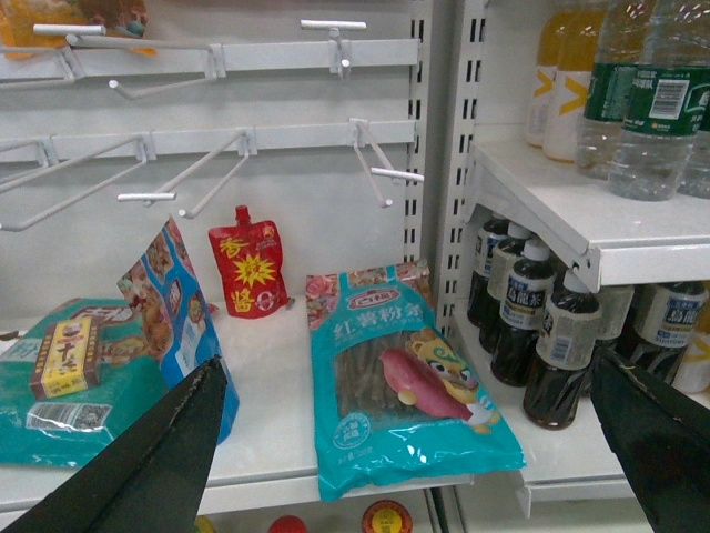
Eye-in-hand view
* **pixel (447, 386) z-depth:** 502 mm
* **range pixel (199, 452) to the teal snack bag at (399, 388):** 425 mm
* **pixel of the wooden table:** no wooden table visible
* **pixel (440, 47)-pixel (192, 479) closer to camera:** pixel (192, 479)
